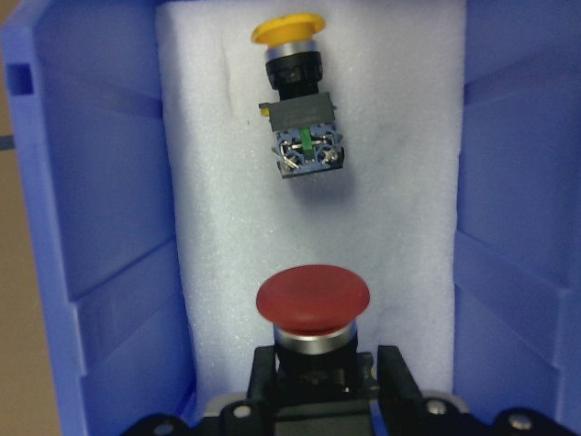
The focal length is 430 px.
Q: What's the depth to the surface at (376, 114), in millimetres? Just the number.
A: 245
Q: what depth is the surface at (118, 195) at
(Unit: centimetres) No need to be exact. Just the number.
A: 20
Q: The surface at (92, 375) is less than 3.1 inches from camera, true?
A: no
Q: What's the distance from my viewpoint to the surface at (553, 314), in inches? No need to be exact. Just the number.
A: 6
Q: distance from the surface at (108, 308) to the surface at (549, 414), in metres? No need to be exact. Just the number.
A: 0.19
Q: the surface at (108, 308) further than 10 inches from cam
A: no
